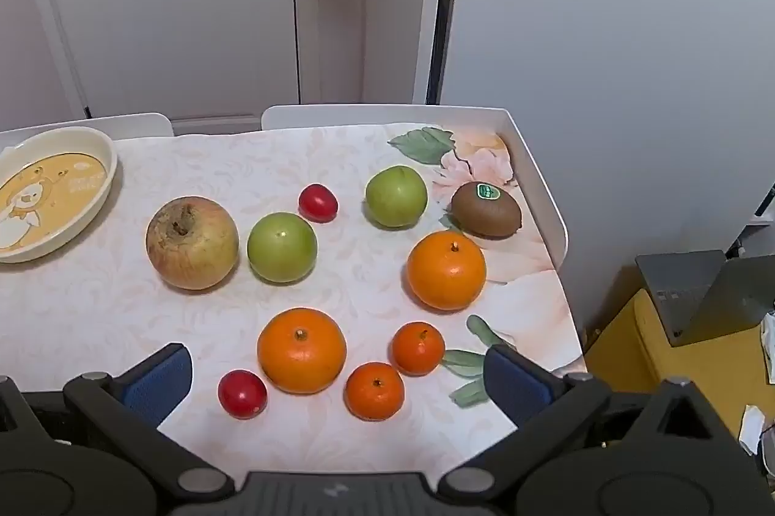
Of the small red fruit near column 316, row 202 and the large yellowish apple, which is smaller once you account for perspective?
small red fruit
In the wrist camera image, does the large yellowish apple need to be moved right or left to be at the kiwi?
right
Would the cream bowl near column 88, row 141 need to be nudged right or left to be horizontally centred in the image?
right
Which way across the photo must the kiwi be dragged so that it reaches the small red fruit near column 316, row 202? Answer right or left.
left
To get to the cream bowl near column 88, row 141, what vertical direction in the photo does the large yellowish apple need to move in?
up
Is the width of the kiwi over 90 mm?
no
